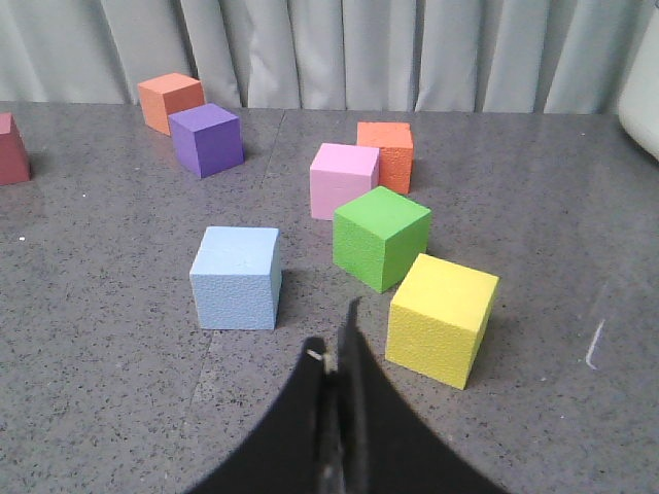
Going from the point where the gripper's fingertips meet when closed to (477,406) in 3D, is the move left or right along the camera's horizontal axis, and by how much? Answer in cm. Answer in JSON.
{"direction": "right", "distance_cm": 10.0}

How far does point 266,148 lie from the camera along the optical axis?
663 millimetres

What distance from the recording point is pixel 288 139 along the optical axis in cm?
68.6

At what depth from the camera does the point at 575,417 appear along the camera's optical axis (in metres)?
0.342

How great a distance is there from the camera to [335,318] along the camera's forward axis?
0.416 m

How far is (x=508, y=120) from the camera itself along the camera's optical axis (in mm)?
732

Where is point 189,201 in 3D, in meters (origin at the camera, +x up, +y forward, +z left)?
(0.037, 0.560, 0.150)

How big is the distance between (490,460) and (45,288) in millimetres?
380

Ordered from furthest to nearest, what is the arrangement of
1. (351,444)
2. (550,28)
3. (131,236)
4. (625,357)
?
(550,28) > (131,236) > (625,357) > (351,444)

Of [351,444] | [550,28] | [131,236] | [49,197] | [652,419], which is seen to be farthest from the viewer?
[550,28]

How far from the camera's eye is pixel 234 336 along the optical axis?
0.402 meters

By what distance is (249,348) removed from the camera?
15.41 inches

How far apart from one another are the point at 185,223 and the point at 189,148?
108 mm

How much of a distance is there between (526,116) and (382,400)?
74.2cm

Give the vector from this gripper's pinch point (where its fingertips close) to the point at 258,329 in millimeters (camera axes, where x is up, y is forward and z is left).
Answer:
(-44, 291, 57)

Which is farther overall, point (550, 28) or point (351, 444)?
point (550, 28)

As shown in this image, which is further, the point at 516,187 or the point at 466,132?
the point at 466,132

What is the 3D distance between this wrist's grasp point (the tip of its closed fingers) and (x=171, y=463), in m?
0.249

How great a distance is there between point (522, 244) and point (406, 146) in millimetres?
154

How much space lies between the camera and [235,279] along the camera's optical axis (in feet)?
1.233

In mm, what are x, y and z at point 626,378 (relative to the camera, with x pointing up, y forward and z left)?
(-103, 368, -216)

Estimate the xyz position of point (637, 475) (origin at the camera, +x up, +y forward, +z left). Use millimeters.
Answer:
(-146, 309, -189)

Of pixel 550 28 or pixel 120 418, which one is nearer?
pixel 120 418

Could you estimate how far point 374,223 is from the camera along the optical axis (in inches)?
16.58

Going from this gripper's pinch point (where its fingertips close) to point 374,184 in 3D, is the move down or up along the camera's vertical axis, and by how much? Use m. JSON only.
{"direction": "up", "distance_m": 0.083}

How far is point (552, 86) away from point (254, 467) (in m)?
0.782

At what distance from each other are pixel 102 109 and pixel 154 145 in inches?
6.34
